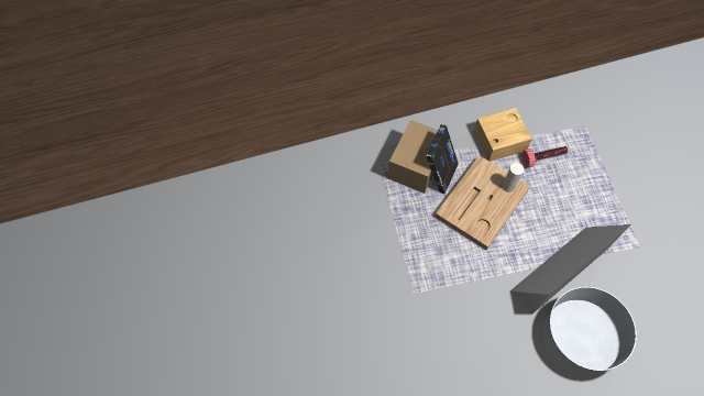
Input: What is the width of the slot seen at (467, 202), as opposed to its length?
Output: 0.012 m
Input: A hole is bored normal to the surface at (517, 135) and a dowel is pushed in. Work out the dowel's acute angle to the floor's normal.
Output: 1 degree
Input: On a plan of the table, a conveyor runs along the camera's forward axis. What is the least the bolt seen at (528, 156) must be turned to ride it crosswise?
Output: 14 degrees
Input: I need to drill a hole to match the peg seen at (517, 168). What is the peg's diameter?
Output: 0.020 m
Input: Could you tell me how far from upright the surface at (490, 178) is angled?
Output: 90 degrees
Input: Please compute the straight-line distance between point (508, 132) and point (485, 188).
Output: 0.097 m
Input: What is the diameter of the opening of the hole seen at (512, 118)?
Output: 0.016 m
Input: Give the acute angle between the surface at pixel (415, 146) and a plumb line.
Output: 90 degrees
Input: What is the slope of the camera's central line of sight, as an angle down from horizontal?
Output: 63 degrees
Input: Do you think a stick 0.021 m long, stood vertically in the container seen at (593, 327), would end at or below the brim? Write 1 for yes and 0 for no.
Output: 1
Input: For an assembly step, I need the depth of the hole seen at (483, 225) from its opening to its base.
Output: 0.006 m
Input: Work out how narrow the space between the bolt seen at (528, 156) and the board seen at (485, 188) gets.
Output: 0.028 m
